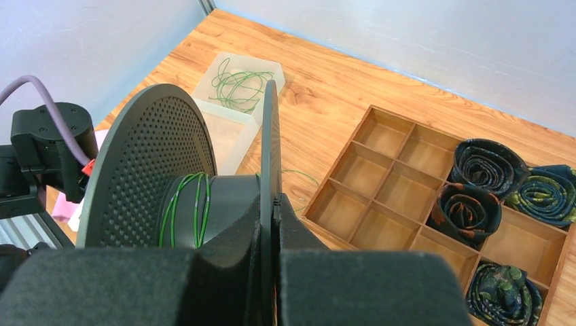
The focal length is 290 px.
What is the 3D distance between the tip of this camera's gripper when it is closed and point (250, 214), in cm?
3.9

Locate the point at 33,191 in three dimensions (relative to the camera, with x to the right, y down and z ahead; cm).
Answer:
(-28.7, 3.4, 33.0)

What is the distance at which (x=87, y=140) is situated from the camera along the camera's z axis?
32.1 cm

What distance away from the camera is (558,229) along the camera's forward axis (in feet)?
1.34

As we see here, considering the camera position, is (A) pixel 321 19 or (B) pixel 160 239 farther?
(A) pixel 321 19

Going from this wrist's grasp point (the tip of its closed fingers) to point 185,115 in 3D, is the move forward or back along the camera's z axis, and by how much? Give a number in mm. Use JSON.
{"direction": "forward", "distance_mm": 29}

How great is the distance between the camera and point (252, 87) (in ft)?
2.30

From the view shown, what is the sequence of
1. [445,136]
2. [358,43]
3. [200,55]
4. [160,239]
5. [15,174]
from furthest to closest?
[200,55]
[358,43]
[445,136]
[15,174]
[160,239]

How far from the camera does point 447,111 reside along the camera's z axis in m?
0.58

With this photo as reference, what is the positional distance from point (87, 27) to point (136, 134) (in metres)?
0.75

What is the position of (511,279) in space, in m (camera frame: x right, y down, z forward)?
(0.294, 0.153, 0.374)

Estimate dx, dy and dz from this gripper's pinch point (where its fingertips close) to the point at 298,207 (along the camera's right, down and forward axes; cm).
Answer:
(3.1, 6.8, 40.4)

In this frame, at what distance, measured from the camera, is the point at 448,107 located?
579 mm

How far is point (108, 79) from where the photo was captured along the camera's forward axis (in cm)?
77.9

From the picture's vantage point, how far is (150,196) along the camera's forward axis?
139mm

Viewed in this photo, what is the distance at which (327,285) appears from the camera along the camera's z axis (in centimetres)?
3.1

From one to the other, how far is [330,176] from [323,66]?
0.30m

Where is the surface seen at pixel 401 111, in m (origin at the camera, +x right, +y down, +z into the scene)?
(0.238, -0.102, 0.598)

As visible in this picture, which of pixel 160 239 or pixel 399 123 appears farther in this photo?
pixel 399 123

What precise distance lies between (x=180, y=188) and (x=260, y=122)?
0.50 m

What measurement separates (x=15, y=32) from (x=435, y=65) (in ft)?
2.80

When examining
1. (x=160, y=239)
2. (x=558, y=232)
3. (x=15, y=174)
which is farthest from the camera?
(x=558, y=232)

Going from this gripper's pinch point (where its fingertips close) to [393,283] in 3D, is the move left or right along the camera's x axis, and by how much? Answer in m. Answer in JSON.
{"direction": "right", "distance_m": 0.018}

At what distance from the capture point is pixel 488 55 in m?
0.48

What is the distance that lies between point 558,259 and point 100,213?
21.32 inches

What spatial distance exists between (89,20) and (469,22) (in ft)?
2.61

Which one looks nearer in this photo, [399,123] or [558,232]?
[558,232]
